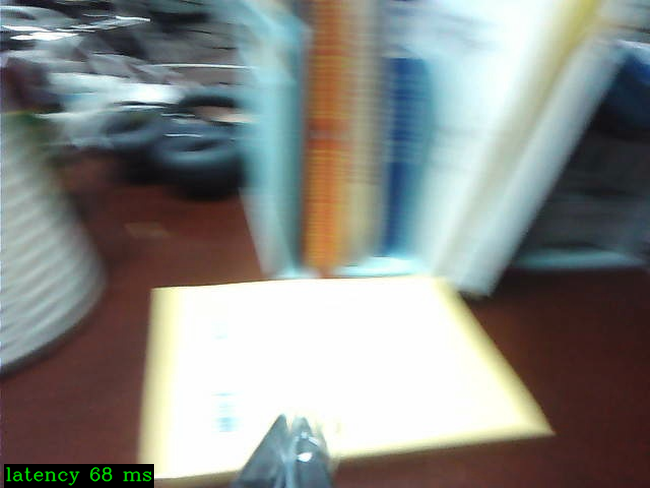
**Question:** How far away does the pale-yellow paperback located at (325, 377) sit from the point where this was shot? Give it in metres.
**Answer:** approximately 0.255 m

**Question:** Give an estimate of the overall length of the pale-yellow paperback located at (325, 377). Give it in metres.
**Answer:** approximately 0.209 m

